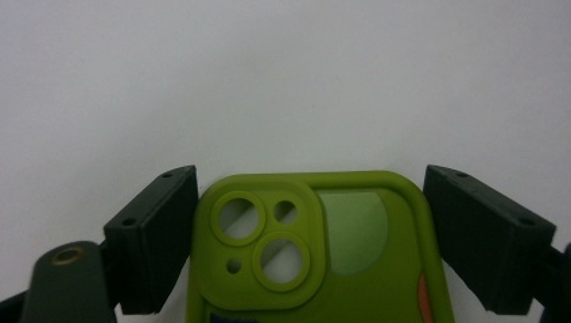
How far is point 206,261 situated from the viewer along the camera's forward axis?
86 millimetres

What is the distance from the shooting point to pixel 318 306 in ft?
0.272

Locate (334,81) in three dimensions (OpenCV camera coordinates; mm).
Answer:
(23, -37, 133)

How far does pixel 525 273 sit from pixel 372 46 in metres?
0.113

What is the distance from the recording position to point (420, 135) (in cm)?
12.3

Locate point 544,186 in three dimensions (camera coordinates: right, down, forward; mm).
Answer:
(104, 10, 116)

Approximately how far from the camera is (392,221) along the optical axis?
3.43 inches

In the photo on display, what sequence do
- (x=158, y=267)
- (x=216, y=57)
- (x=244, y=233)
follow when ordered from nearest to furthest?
(x=158, y=267)
(x=244, y=233)
(x=216, y=57)

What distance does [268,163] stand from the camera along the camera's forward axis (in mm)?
119

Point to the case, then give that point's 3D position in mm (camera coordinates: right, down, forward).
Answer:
(317, 268), at (9, 31, 84)

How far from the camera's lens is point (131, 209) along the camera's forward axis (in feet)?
0.233

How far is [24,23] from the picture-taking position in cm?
14.5

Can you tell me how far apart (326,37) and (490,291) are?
0.122 metres

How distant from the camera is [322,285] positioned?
0.277 ft

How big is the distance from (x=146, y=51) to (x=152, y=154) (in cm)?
5.6

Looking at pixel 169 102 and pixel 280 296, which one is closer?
pixel 280 296

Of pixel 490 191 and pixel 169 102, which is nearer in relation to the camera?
pixel 490 191

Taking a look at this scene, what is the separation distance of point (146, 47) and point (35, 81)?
0.170 ft
